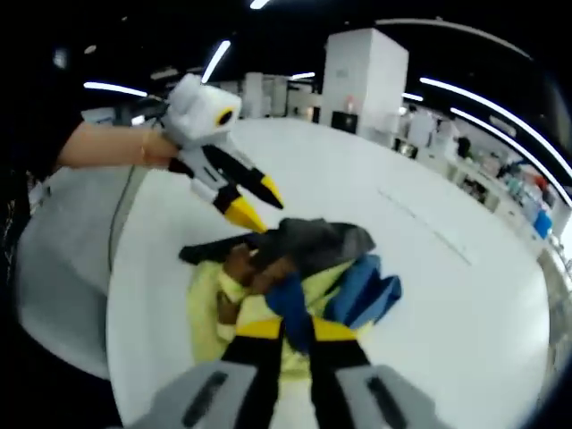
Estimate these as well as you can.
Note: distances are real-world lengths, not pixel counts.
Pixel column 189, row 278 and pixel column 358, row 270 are 7 in apart.
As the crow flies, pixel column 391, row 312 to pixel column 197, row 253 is 10 in.
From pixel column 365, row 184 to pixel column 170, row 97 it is 18 in.
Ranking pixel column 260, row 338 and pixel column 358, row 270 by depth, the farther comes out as pixel column 358, row 270.
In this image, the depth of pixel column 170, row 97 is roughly 5 in.
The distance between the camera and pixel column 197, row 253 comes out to 8 in.
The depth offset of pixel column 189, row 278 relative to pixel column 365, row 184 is -10 in.
